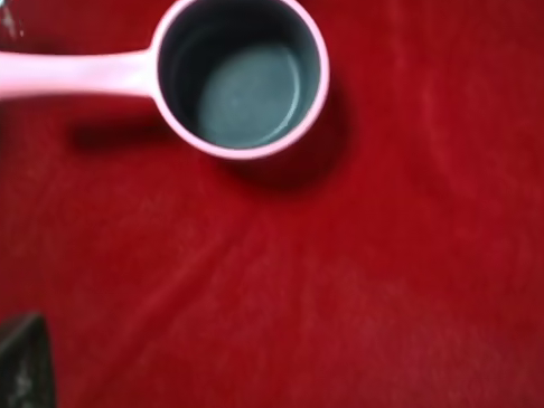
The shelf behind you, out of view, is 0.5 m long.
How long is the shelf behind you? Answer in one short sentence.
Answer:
The shelf behind me is 0.5 m long.
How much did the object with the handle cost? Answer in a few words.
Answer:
Can't tell from the photo
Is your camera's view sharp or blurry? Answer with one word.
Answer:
Blurry
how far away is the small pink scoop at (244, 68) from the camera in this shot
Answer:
About 15.6 inches.
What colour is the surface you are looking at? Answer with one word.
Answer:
Red
